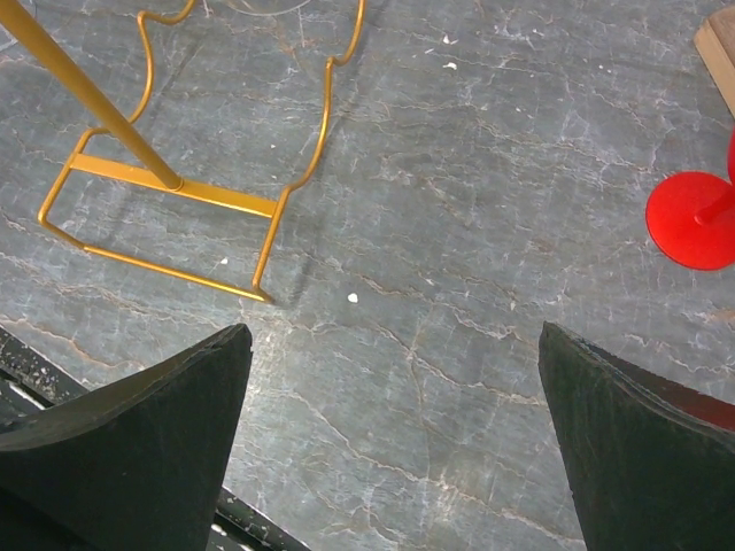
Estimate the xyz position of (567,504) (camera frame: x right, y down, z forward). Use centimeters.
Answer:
(12.7, 14.5, 30.4)

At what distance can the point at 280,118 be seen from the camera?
39.4 centimetres

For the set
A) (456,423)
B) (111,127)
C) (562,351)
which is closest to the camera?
(562,351)

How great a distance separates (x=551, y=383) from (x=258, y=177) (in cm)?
30.1

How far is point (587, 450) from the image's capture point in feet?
0.357

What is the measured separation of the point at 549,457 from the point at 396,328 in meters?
0.130

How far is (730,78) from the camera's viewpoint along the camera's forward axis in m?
0.353

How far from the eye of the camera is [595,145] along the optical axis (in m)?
0.364

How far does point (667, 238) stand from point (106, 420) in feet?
1.203

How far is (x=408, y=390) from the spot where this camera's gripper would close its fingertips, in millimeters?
192

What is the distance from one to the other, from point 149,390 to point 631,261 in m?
0.336

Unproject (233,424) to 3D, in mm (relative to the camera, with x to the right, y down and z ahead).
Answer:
(-36, 41, 137)

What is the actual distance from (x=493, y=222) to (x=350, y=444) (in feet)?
0.604

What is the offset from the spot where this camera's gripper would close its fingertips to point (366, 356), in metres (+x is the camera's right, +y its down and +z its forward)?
(-0.008, 0.038, 0.190)

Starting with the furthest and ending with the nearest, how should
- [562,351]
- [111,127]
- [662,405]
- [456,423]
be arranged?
1. [456,423]
2. [111,127]
3. [562,351]
4. [662,405]

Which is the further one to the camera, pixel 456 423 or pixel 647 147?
pixel 647 147

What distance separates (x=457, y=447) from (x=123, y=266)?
0.270m

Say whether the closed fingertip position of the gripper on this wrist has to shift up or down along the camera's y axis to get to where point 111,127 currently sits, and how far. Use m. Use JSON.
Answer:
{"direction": "up", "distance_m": 0.093}

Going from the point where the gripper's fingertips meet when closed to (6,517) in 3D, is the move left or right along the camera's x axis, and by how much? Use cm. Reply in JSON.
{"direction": "left", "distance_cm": 5.0}

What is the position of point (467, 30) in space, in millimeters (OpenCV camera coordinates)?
(83, -200, 400)

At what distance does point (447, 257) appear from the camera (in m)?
0.352

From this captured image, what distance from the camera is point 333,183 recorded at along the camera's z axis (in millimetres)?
375

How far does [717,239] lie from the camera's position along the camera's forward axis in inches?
13.16

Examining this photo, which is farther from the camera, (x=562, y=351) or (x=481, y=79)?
(x=481, y=79)

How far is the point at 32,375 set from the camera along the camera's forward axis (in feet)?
1.180

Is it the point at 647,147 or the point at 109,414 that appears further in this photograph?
the point at 647,147

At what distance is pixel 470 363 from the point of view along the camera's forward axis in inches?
13.07
